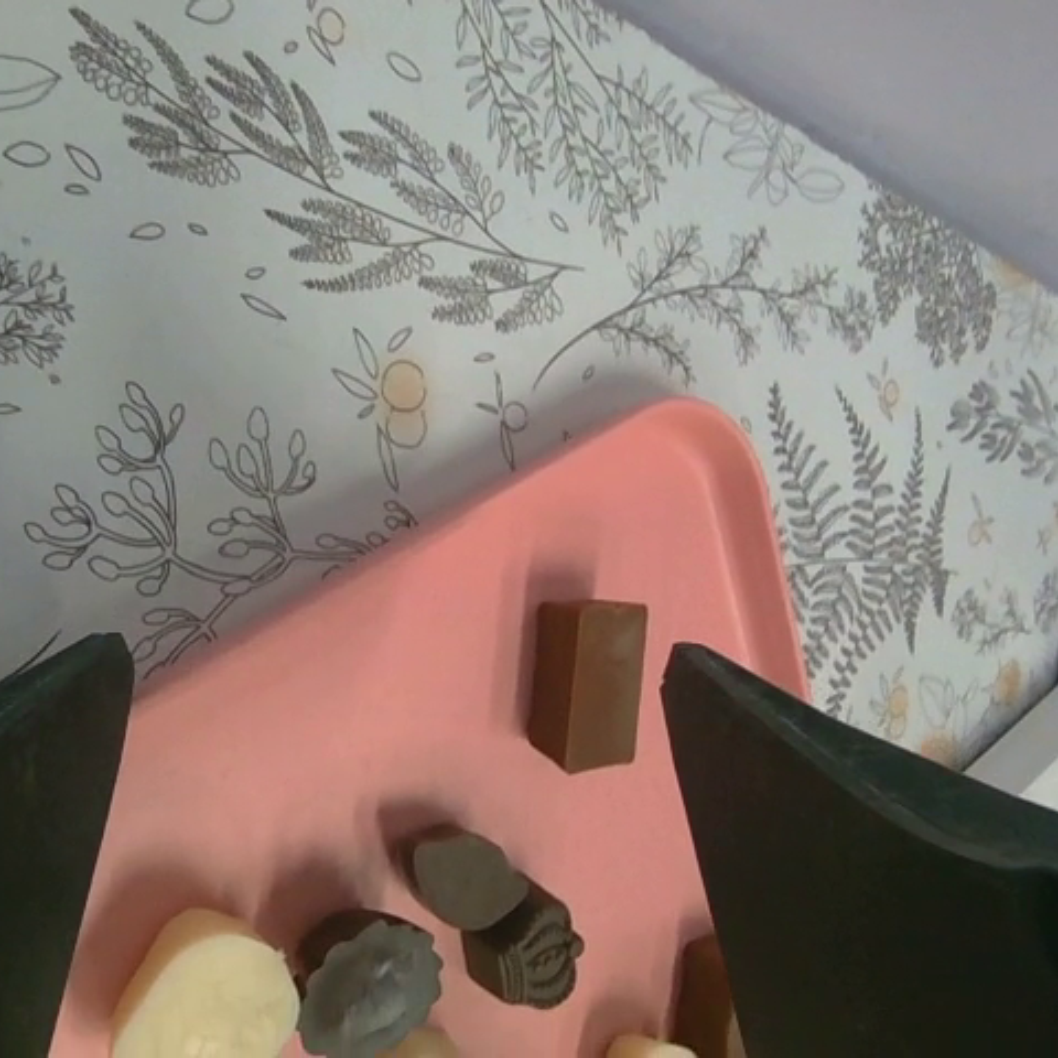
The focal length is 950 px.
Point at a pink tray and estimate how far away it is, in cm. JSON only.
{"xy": [329, 739], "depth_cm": 18.9}
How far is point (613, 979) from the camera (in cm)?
24.3
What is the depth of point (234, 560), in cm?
17.8
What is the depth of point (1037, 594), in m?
0.357
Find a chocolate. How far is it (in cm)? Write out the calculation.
Pixel: (587, 640)
Edge pixels: (579, 773), (594, 599)
Size in the image = √((594 − 579)² + (773 − 599)²) = 175 px
Physical size ≈ 4.0 cm
Depth = focal length × physical size / size in the image = 950 × 4.0 / 175 = 21.7 cm
